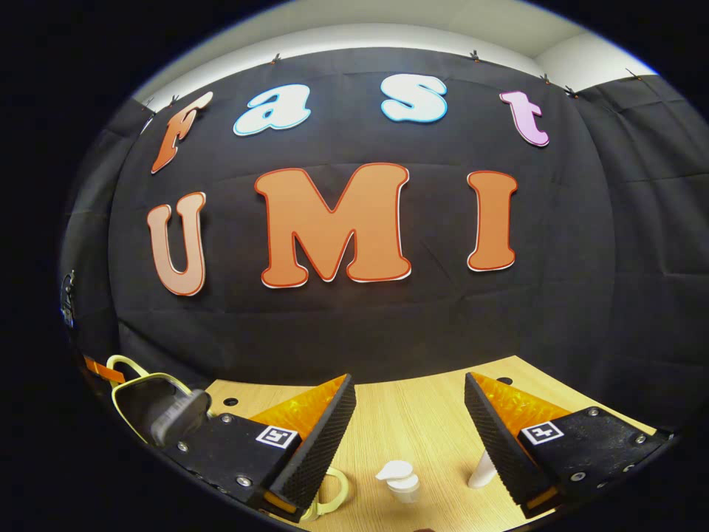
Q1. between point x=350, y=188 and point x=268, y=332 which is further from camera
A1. point x=268, y=332

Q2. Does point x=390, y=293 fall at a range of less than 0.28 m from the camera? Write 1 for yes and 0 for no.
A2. 0

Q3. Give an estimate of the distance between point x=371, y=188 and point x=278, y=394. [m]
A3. around 0.709 m

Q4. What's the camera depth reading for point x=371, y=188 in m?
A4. around 0.493 m

